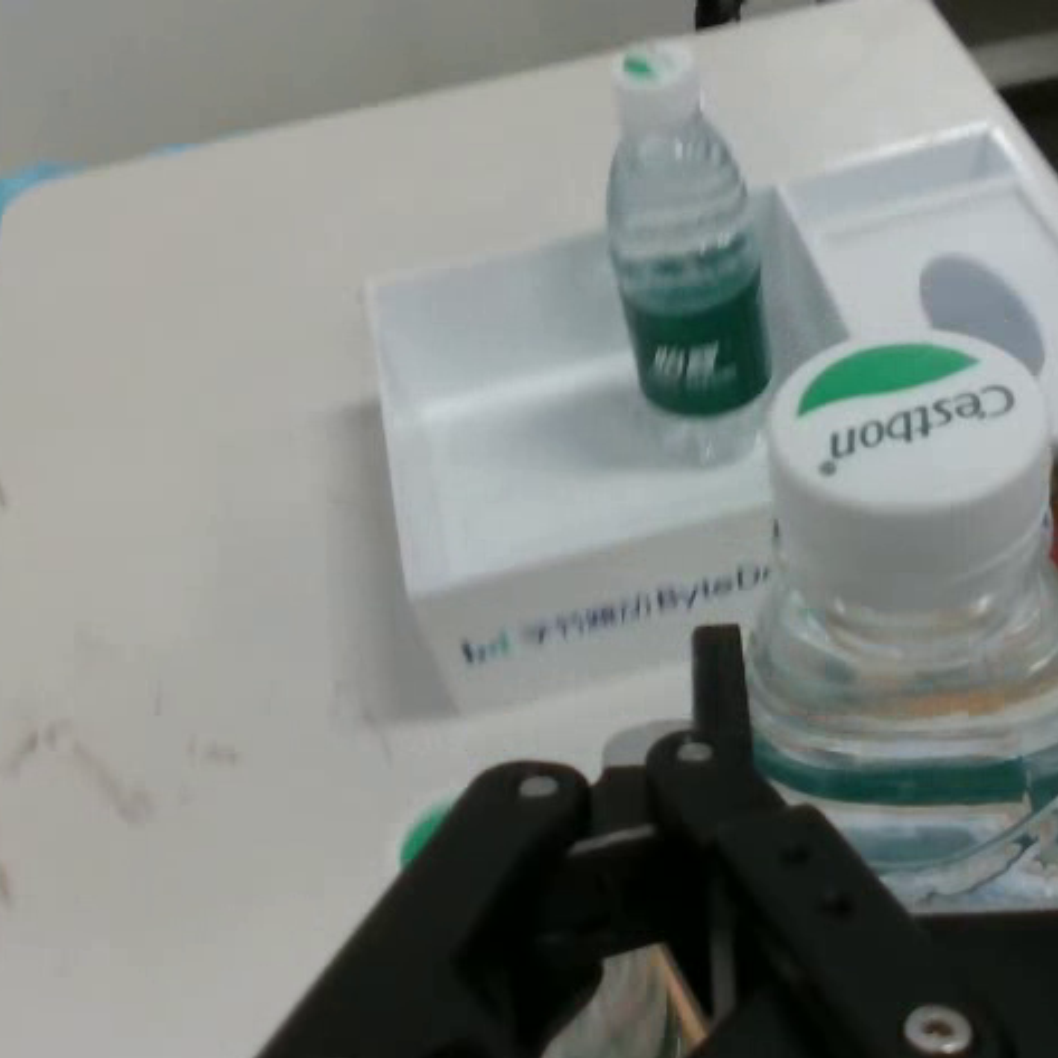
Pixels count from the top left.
Question: would the bottle @ [685, 251] be more than 9 centimeters across
Answer: no

Question: Please tell me the depth of the bottle @ [685, 251] as seen from the camera. (in cm)
Answer: about 52.3 centimeters

